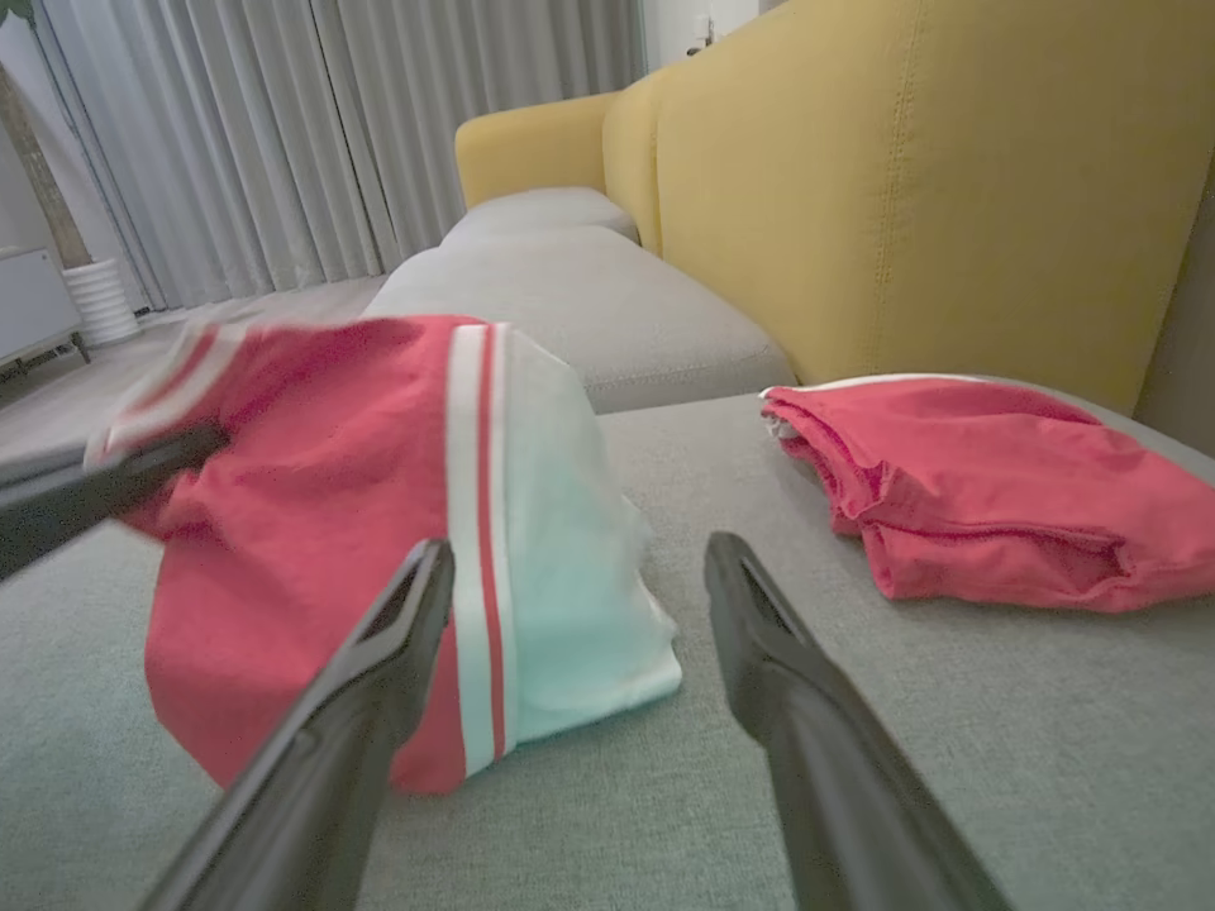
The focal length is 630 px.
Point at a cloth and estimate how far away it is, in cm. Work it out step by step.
Position in the image: (409, 425)
Edges: (155, 602), (611, 480)
Span in the image = √((611 - 155)² + (602 - 480)²) = 472 px
Real span ≈ 14.0 cm
Distance = focal length · real span / span in the image = 630 · 14.0 / 472 = 18.7 cm
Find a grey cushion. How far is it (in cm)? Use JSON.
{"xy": [656, 339], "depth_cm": 68.0}
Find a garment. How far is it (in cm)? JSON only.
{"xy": [1010, 504], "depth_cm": 23.5}
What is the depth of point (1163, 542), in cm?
21.4
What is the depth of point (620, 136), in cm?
184.6
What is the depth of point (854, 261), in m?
0.56
